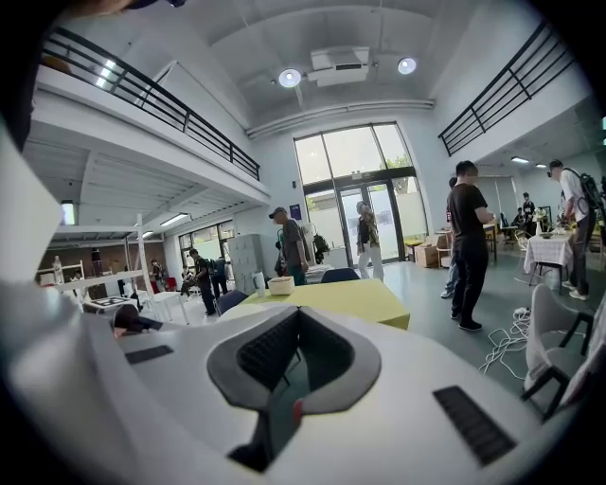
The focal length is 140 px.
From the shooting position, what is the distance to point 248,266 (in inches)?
148.58

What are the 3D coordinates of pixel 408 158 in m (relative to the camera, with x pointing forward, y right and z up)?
(3.433, 3.269, 2.472)

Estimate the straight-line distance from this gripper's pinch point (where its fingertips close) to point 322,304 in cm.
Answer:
87.2

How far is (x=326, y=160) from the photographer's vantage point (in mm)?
3985

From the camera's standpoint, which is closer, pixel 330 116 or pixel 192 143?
pixel 192 143

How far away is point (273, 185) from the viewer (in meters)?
4.028

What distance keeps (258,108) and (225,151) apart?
2.436m

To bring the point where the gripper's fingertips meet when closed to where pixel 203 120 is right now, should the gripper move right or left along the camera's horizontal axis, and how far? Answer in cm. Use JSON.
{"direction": "left", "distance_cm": 190.2}

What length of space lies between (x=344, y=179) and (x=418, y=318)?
3.718 metres

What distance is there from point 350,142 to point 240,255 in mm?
4717

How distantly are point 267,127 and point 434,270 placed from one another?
5.712 meters

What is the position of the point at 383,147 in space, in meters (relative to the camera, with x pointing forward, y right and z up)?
(3.610, 2.502, 2.836)

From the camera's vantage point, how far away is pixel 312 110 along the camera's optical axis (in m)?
3.243

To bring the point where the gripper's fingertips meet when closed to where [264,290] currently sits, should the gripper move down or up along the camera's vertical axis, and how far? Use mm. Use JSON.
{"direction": "down", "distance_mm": 392}

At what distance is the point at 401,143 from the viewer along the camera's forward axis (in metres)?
3.480

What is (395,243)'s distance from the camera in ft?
11.984

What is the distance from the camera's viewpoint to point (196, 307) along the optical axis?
326.4 cm

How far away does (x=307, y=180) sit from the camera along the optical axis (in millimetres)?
4127

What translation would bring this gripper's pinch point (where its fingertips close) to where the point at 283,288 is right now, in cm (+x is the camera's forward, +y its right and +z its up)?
(101.8, -14.1, -34.7)

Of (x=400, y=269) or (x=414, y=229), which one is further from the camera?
(x=414, y=229)

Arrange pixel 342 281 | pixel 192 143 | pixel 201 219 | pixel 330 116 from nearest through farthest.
pixel 342 281 → pixel 192 143 → pixel 330 116 → pixel 201 219

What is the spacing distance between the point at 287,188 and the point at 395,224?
3.250m

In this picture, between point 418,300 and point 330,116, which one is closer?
point 418,300

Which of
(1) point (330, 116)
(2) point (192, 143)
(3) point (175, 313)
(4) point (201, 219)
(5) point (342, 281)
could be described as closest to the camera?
(5) point (342, 281)

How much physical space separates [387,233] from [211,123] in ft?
16.972

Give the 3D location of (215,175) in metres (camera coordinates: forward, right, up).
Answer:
(2.087, -1.455, 1.075)

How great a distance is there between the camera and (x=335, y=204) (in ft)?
13.086
